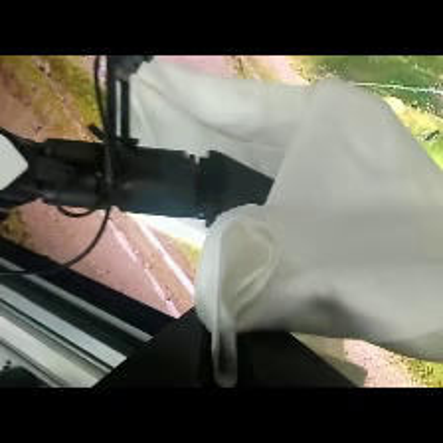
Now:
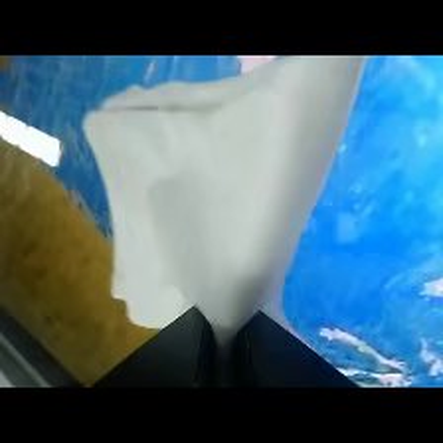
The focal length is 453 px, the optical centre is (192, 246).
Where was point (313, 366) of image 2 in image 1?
on the gripper
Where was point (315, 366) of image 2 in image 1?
on the gripper
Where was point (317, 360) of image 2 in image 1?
on the gripper
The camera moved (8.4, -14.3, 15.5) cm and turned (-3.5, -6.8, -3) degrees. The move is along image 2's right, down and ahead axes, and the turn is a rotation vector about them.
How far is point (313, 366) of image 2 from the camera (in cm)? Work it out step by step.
In image 1: it moves with the camera, so can't triangulate
Depth by eye: about 11.0 cm
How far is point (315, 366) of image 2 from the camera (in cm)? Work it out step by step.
In image 1: it moves with the camera, so can't triangulate
Depth by eye: about 11.0 cm
